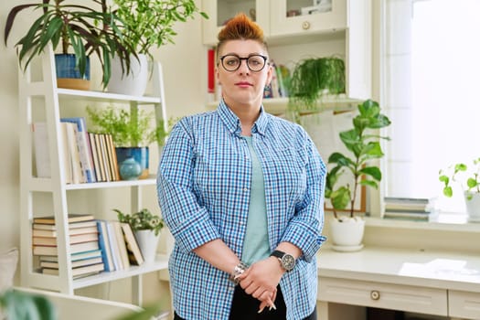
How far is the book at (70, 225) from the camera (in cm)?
213.9
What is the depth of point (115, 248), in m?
2.27
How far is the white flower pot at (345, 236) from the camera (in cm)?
278.7
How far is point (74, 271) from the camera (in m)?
2.14
